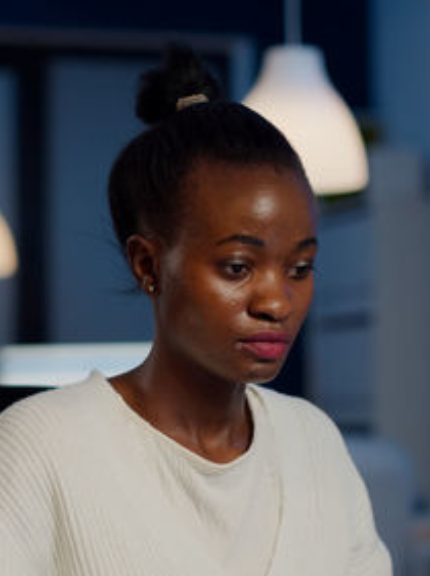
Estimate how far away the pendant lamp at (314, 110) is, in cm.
313.5
